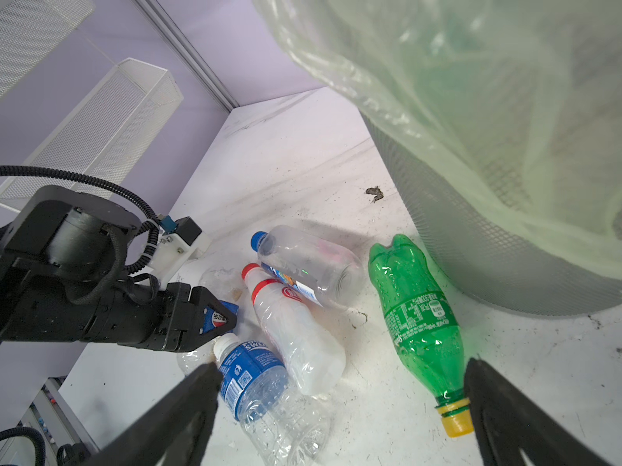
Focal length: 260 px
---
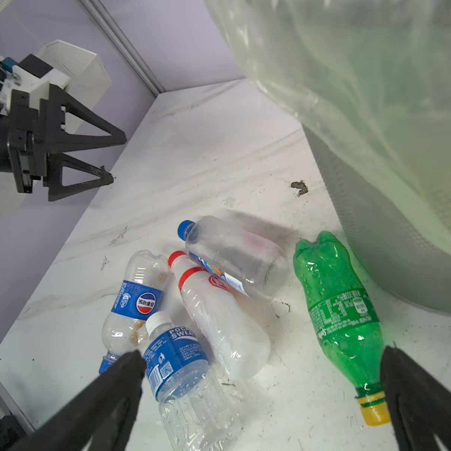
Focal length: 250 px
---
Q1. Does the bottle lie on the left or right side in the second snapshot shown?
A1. right

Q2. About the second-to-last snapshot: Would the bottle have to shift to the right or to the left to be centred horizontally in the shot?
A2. left

